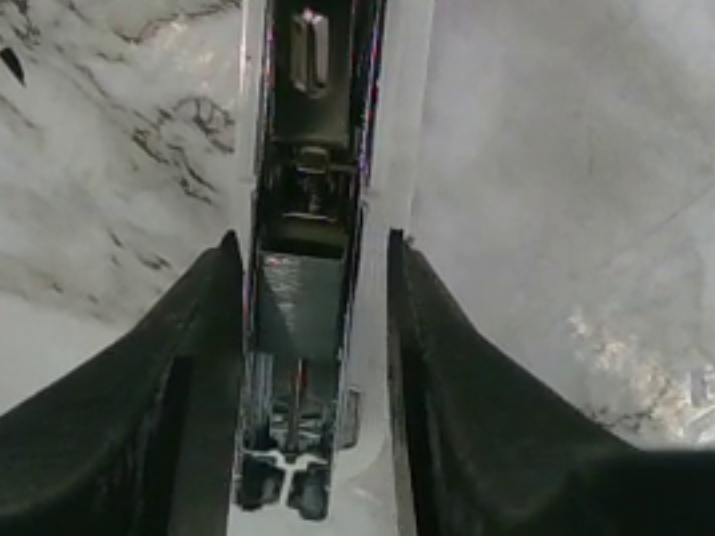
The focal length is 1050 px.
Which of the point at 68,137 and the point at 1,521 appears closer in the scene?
the point at 1,521

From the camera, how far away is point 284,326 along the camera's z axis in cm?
15.7

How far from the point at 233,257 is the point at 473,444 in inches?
2.85

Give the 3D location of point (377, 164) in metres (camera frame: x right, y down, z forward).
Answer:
(0.003, -0.018, 0.176)

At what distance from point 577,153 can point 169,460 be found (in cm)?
10.3

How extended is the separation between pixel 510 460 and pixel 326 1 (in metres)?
0.07

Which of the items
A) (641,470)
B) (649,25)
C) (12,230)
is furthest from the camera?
(12,230)

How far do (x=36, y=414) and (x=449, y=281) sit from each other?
10.3 centimetres

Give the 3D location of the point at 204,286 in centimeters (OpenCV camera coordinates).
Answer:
(-1.9, 0.2, 12.8)

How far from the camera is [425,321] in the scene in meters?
0.11

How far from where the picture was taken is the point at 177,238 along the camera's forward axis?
7.31 inches

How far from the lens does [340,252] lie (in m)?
0.15

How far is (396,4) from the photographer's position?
0.538 feet

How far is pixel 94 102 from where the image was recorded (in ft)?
0.58

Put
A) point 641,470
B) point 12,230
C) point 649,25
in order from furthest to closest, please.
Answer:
point 12,230, point 649,25, point 641,470

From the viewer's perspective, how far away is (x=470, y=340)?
0.358ft

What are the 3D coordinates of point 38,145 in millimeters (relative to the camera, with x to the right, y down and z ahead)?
(-55, -21, 181)

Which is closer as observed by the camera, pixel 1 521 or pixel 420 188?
pixel 1 521

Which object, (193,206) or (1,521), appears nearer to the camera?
(1,521)

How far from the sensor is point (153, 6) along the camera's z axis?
169mm

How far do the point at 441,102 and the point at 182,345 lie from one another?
0.08 metres

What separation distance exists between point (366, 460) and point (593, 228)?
0.06 metres

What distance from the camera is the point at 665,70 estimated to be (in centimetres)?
16.6
